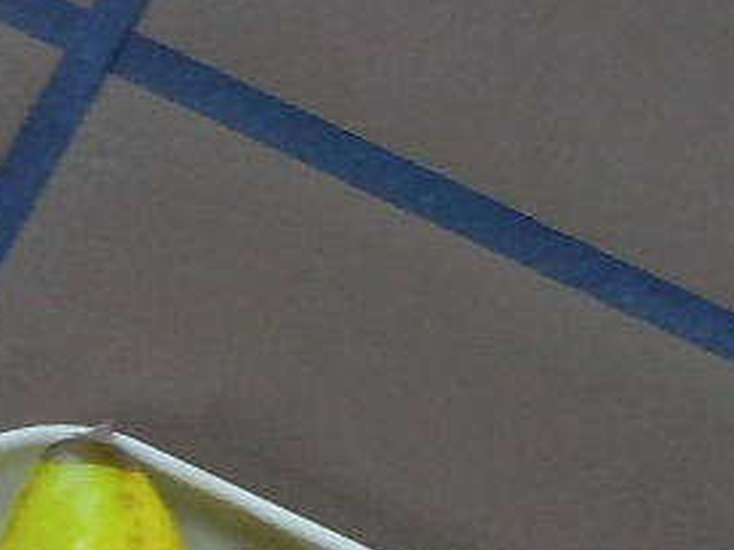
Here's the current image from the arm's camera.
The camera depth at the point at [609, 129] is 26.9 cm.
Relative to the camera, the point at [214, 78] sits at a depth of 26.9 cm.
The distance from the camera to the point at [204, 281] is 26.1 cm.
Between the point at [580, 372] and the point at [204, 281], the distance is 8.0 cm.
From the lens, the point at [663, 68] is about 27.1 cm away.
Looking through the camera, the point at [580, 372] is about 25.9 cm away.
The distance from the camera to the point at [220, 78] is 26.9 cm.
The camera sees the point at [668, 361] at a depth of 25.9 cm.
